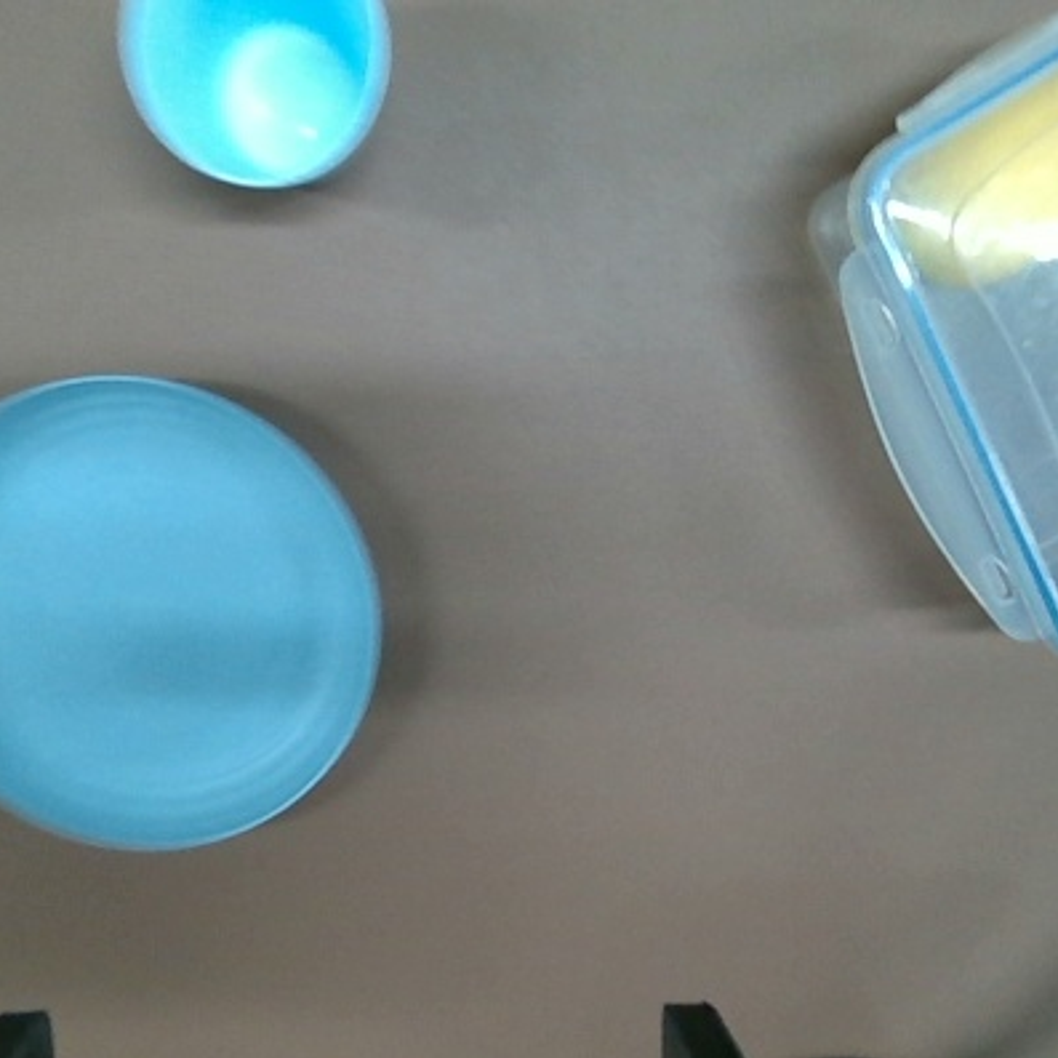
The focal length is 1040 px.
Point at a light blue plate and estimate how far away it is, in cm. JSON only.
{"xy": [137, 614], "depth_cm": 44.0}
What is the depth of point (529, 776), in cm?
46.5
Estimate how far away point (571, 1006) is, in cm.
50.0
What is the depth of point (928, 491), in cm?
37.4
